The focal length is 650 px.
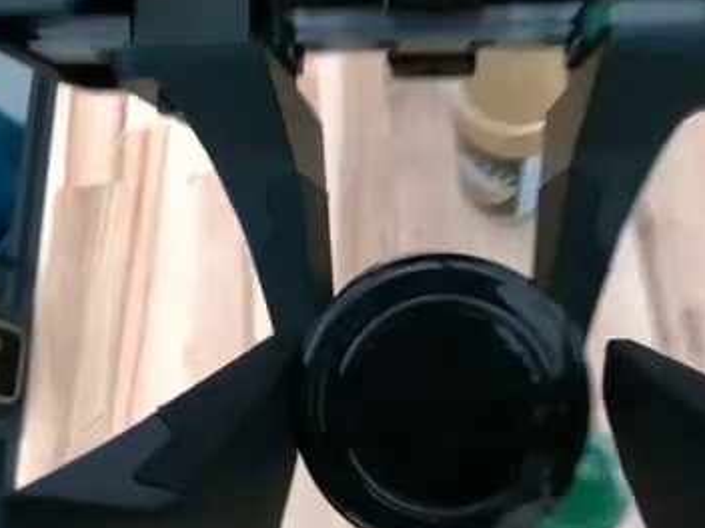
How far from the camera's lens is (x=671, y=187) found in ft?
1.20

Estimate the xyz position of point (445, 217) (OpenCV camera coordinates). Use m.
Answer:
(0.056, -0.028, 0.383)

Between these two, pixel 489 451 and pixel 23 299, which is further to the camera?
pixel 23 299

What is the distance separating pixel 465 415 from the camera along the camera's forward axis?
0.09 meters

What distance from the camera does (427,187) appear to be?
0.39 meters

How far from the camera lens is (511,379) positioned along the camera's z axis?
0.09 metres

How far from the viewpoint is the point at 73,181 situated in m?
0.44

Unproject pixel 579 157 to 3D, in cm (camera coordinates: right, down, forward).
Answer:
(4.3, -2.0, 11.9)

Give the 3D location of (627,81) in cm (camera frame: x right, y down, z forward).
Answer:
(4.8, -3.2, 11.0)

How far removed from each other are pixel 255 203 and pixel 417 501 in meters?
0.06

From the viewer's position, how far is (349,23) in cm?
13.3

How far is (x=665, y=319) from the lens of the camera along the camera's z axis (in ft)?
1.12

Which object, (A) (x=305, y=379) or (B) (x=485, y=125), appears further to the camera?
(B) (x=485, y=125)

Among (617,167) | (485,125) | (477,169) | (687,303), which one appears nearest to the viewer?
(617,167)

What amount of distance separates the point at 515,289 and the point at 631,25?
0.07 metres

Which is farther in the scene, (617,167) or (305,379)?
(617,167)

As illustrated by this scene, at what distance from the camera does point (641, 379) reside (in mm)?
90

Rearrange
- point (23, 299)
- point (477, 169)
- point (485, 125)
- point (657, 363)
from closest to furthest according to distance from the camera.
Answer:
1. point (657, 363)
2. point (485, 125)
3. point (477, 169)
4. point (23, 299)

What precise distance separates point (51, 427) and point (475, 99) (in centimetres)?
30.1

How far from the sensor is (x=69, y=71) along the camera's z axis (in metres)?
0.16

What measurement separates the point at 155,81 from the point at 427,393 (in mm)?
73

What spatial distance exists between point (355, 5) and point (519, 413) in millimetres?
86
